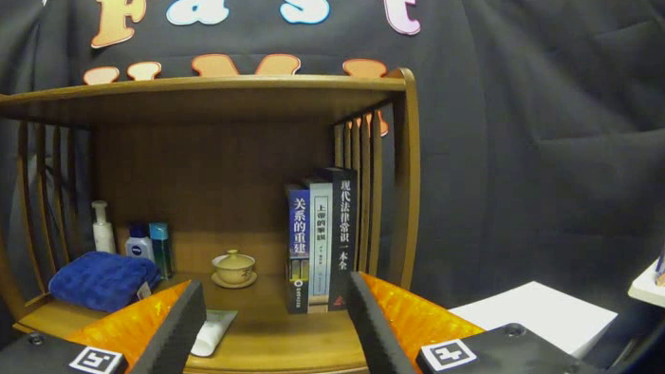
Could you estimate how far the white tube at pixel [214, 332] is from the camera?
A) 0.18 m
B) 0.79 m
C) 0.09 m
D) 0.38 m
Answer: D)
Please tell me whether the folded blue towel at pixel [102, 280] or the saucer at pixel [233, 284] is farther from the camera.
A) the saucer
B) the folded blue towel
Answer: A)
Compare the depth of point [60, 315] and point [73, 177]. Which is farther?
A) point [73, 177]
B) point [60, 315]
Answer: A)
